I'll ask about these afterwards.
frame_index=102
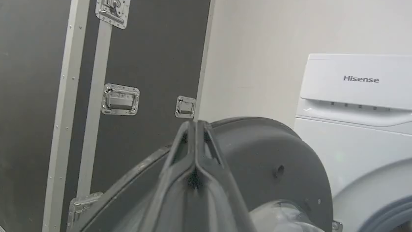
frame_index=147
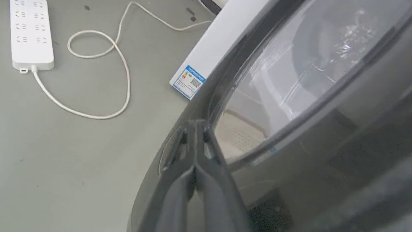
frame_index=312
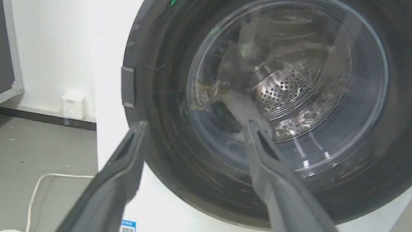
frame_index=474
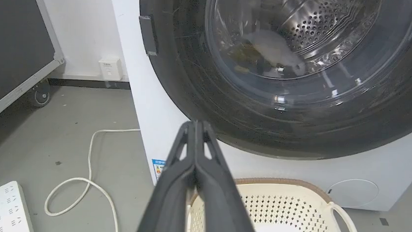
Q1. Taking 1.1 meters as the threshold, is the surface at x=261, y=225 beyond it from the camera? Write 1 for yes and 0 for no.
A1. 0

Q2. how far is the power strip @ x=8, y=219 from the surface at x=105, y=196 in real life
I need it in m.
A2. 0.249 meters

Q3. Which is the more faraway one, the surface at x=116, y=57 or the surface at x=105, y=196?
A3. the surface at x=116, y=57

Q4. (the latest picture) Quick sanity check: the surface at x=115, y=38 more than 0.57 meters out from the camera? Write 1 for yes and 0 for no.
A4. 1

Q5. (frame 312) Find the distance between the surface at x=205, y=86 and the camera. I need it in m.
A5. 0.410 meters

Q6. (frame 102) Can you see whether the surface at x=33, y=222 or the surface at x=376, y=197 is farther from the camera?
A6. the surface at x=33, y=222

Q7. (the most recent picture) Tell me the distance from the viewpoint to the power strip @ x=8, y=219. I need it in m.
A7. 0.604 meters

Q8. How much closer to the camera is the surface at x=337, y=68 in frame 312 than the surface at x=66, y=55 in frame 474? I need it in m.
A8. 0.734 meters

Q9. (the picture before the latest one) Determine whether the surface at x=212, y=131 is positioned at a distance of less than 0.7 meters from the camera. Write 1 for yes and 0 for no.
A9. 1

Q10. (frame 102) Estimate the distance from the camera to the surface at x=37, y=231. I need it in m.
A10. 0.689 meters

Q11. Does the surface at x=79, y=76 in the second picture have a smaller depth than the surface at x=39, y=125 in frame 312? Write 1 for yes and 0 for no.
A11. 1

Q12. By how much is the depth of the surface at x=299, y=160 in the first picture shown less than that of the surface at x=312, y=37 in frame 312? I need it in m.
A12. 0.085 meters

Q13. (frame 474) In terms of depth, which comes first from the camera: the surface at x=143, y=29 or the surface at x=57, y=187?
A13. the surface at x=143, y=29

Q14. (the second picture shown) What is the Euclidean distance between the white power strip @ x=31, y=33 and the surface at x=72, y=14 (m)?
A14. 0.166 meters

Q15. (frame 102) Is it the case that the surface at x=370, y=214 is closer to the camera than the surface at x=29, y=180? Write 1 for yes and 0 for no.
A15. 1

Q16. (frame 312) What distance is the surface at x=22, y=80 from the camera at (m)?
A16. 1.013 meters

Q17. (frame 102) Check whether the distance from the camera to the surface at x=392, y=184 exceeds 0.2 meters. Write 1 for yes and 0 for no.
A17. 1

